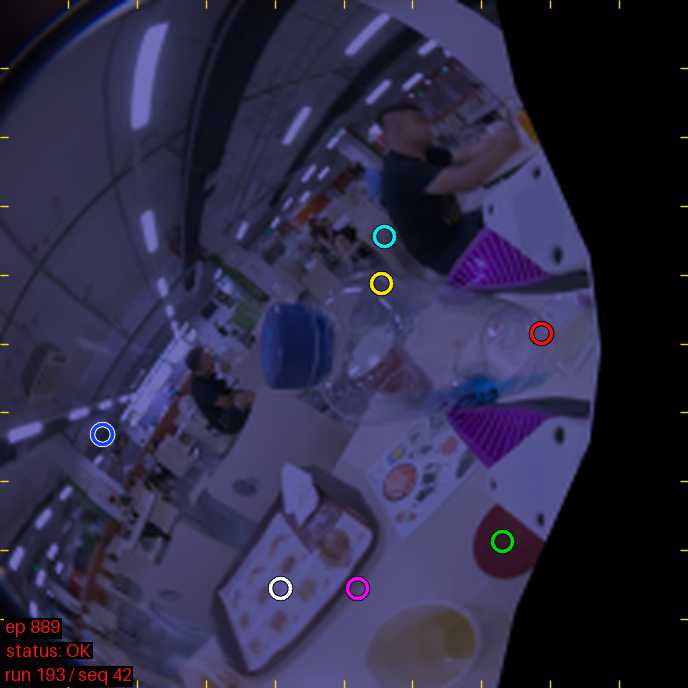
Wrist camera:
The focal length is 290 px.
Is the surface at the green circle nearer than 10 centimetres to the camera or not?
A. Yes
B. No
B. No
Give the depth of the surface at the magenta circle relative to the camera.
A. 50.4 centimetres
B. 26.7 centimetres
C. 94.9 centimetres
B. 26.7 centimetres
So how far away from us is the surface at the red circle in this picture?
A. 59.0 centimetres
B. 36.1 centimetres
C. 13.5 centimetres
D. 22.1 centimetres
C. 13.5 centimetres
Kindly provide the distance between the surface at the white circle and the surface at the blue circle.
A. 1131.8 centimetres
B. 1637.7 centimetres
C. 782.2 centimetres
C. 782.2 centimetres
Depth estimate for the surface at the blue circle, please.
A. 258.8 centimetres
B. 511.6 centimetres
B. 511.6 centimetres
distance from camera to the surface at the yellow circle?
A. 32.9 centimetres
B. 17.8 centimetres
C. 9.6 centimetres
C. 9.6 centimetres
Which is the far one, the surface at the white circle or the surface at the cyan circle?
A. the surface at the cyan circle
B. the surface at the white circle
A. the surface at the cyan circle
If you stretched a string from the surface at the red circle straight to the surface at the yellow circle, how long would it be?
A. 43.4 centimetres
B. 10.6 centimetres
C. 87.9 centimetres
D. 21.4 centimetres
B. 10.6 centimetres
